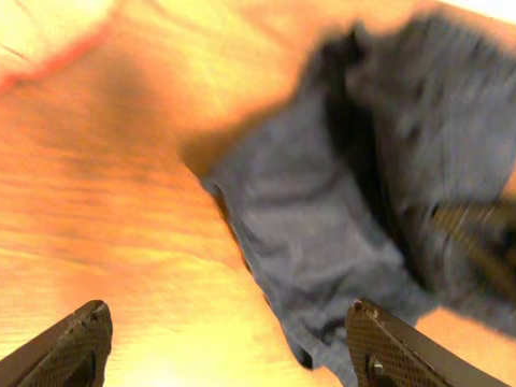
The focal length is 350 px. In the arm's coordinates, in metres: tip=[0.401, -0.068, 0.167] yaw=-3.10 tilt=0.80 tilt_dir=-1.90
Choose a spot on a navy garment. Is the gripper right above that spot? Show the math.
Navy garment: at (391, 141)
Spot straight below the gripper: (142, 300)
Offset right in the image ~ 0.141 m
Offset up in the image ~ 0.105 m
Image right, in the arm's axes = (cos(yaw), sin(yaw)) = (cos(-3.10), sin(-3.10)) = (-0.999, -0.042)
Image up, in the arm's axes = (-sin(yaw), cos(yaw)) = (0.042, -0.999)
Move = offset right * image right + offset up * image up = 0.141 * (-0.999, -0.042) + 0.105 * (0.042, -0.999) = (-0.136, -0.111) m
Target = tip + move = (0.401, -0.068) + (-0.136, -0.111) = (0.265, -0.179) m
Distance to move = sqrt((-0.136)**2 + (-0.111)**2) = 0.176 m
Lined up (within 0.02 m)? 0.176 >= 0.02, so no
